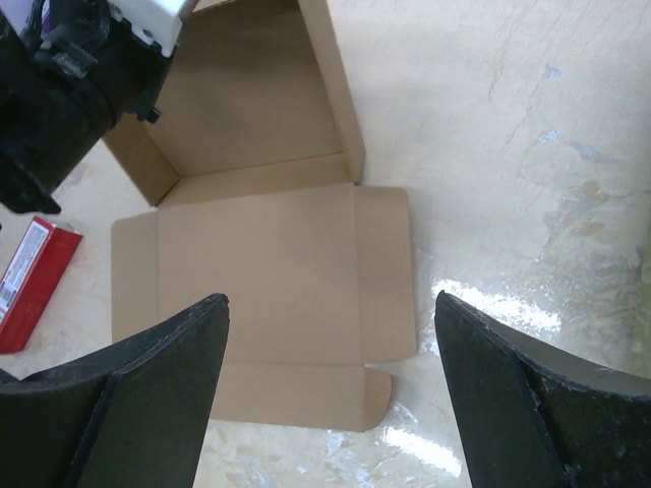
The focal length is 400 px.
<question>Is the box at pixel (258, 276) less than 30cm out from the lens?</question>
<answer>No.</answer>
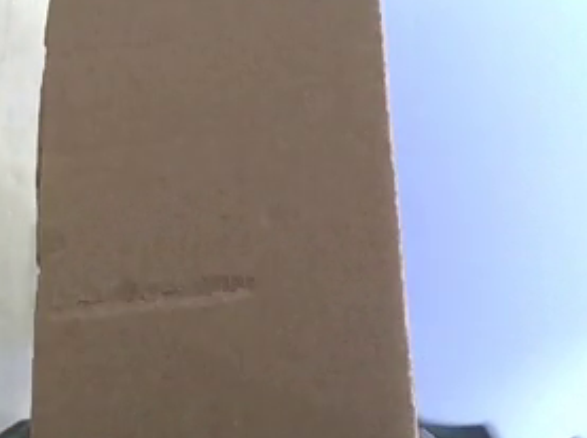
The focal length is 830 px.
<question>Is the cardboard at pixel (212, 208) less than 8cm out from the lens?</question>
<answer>No.</answer>
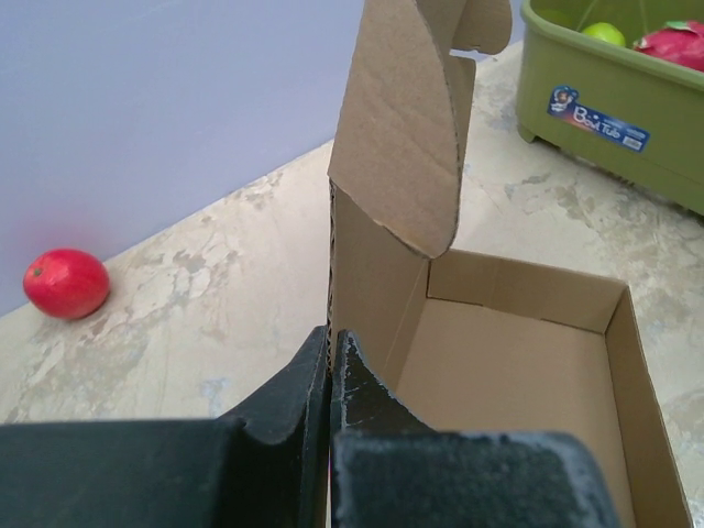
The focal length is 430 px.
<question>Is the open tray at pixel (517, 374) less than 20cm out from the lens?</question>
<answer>No.</answer>
